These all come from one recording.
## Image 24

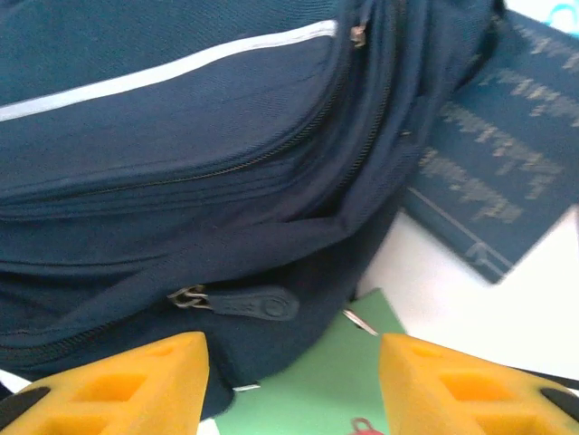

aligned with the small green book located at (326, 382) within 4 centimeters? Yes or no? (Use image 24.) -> no
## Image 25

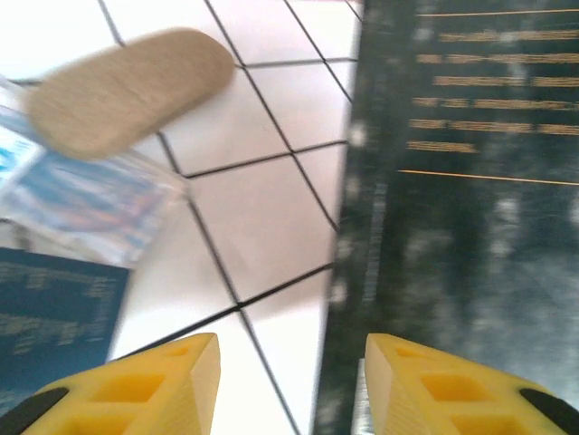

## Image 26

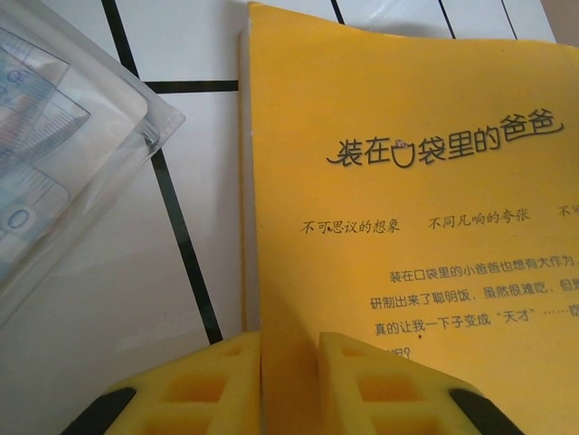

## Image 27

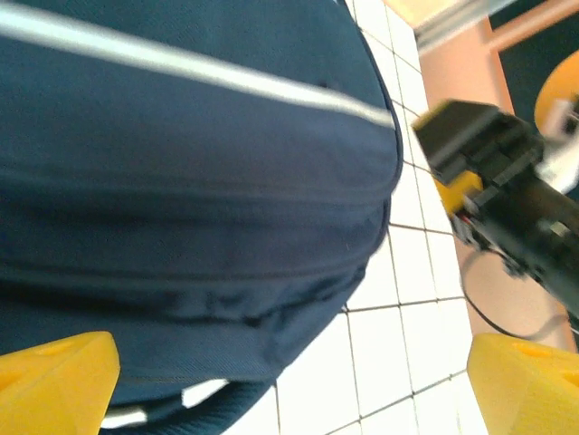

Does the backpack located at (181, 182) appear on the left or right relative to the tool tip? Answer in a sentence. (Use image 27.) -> The side of the gripper that the backpack located at (181, 182) is on is the left.
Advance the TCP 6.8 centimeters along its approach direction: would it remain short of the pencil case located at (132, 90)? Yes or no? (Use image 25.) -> yes
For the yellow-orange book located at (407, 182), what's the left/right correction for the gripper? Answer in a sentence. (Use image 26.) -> The TCP must translate sideways to align with the yellow-orange book located at (407, 182), by 3.6 centimeters to the right.
